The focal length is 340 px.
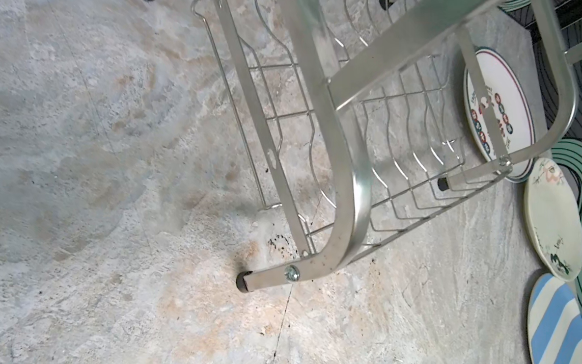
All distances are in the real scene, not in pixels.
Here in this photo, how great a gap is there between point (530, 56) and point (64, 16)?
2.657 feet

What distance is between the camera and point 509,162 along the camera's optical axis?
385 mm

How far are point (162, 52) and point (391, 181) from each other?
0.863 feet

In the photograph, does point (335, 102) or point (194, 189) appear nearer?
point (335, 102)

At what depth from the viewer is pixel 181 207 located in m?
0.254

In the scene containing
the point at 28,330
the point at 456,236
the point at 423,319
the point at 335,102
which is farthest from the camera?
the point at 456,236

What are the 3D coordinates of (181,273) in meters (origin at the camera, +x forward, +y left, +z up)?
(0.240, 0.080, -0.062)

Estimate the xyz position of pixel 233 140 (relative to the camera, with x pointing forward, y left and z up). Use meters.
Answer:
(0.296, 0.049, 0.030)

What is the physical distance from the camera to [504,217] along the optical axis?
535 millimetres

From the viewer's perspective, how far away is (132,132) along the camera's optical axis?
0.819 ft

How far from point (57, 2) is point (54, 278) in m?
0.174

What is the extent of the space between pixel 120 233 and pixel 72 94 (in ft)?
0.303

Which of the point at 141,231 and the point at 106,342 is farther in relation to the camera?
the point at 141,231

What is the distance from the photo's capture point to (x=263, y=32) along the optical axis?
0.349 metres

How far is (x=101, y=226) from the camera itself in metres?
0.220

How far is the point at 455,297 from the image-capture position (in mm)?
416

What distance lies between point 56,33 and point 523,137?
654mm

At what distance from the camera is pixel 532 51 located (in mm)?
760

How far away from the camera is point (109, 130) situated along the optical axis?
0.241 meters

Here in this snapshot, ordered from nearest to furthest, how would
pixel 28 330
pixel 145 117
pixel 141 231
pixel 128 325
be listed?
pixel 28 330 → pixel 128 325 → pixel 141 231 → pixel 145 117

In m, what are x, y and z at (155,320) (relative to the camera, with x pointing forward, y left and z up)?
(0.220, 0.093, -0.088)

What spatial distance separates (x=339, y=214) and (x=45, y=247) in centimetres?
17.7

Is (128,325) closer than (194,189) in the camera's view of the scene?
Yes
